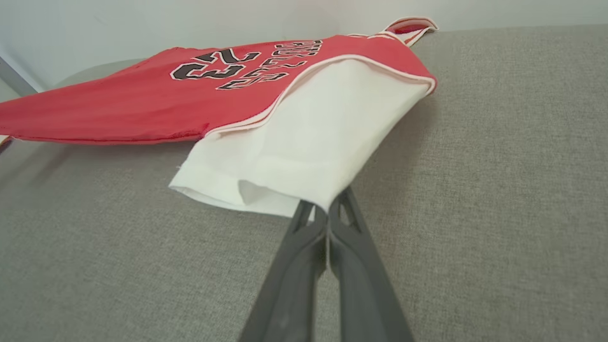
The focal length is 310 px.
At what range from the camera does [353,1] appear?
17.95 inches

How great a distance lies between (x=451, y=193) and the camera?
6.28 inches

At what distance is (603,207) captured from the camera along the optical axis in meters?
0.130

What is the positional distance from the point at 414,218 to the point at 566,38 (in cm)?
21.8

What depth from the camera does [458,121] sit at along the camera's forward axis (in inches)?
7.52

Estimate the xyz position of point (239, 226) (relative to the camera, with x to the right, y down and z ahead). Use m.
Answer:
(-0.037, 0.032, 0.189)

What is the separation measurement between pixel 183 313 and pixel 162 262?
0.036 metres

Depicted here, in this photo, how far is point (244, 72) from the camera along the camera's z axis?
30.5 cm

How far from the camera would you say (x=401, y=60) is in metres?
0.207

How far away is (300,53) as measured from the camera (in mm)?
308

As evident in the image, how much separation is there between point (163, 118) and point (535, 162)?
0.267 metres

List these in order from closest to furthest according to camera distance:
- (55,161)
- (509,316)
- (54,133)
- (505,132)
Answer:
(509,316)
(505,132)
(54,133)
(55,161)

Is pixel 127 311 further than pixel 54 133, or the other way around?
pixel 54 133

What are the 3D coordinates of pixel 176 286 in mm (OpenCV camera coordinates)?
(-68, 62, 180)

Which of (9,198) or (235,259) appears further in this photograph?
(9,198)

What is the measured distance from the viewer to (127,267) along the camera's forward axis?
0.657 ft

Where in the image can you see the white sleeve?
(305,153)

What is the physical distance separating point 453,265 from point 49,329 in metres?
0.228
